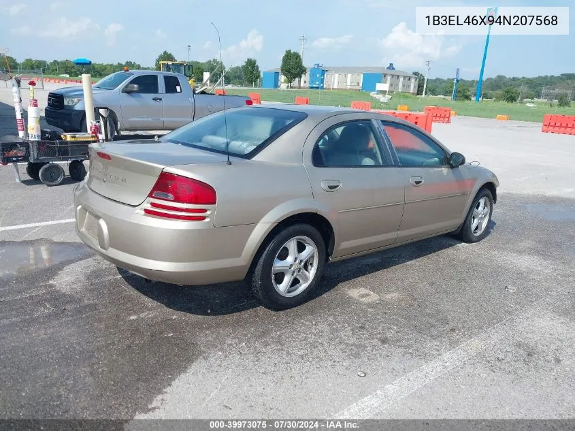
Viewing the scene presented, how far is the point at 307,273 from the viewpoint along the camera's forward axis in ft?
12.8

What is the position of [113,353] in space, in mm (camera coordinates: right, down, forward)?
(-1118, 886, 3068)

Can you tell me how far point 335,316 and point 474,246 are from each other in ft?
9.19

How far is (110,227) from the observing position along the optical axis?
10.9 ft

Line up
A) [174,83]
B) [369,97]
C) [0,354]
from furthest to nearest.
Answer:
[369,97] → [174,83] → [0,354]

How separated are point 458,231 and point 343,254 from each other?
216 centimetres

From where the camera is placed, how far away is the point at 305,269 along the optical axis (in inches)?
154

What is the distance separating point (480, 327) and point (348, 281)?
49.0 inches

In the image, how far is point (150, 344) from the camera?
321cm

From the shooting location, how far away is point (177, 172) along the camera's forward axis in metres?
3.15

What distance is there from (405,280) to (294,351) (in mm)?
1808

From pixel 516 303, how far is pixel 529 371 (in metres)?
1.18

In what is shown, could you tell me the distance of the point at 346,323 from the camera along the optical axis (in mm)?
3662

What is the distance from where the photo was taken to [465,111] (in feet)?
149

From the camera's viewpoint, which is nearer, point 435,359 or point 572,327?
point 435,359

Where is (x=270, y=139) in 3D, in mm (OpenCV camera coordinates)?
(-134, -602, 3777)

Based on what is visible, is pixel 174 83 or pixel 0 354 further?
pixel 174 83

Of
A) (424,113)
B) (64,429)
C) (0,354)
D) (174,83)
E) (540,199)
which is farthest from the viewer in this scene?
(424,113)

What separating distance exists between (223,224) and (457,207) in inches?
122

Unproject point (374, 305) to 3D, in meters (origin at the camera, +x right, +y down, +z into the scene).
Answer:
(0.73, 0.76, 4.02)

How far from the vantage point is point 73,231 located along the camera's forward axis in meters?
5.45

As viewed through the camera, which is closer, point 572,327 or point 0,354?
point 0,354

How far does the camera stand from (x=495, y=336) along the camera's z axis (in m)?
3.58
